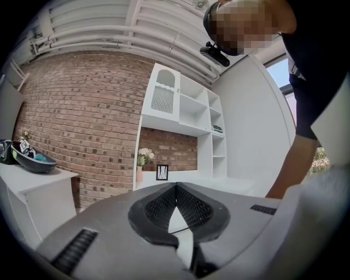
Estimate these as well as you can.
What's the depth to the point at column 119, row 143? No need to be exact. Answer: 74 centimetres.
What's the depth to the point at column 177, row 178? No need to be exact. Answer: 84 centimetres.
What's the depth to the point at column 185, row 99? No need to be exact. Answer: 88 centimetres.
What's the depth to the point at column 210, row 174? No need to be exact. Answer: 82 centimetres.
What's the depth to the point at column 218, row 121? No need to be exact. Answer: 113 centimetres.
